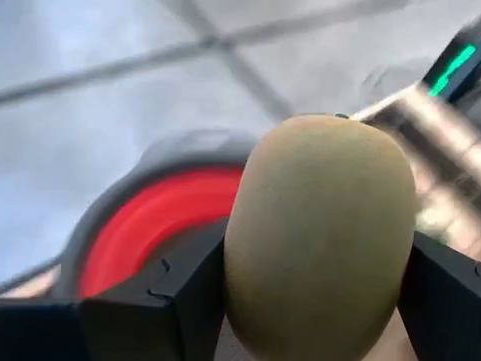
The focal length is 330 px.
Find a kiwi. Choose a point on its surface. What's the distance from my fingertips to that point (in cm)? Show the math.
Where the fingertips would meet: at (309, 240), depth: about 11.0 cm
Kiwi: at (321, 237), depth: about 7.6 cm
Forward = object depth - fingertip depth = 7.6 - 11.0 = -3.4 cm
Right of the fingertips: about 0.0 cm
Down from the fingertips: about -0.6 cm
Total distance = sqrt(forward^2 + right^2 + down^2) = sqrt((-3.4)^2 + 0.0^2 + (-0.6)^2) = 3.5 cm
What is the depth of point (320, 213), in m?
0.076
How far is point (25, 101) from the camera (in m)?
1.476
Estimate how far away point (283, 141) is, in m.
0.084
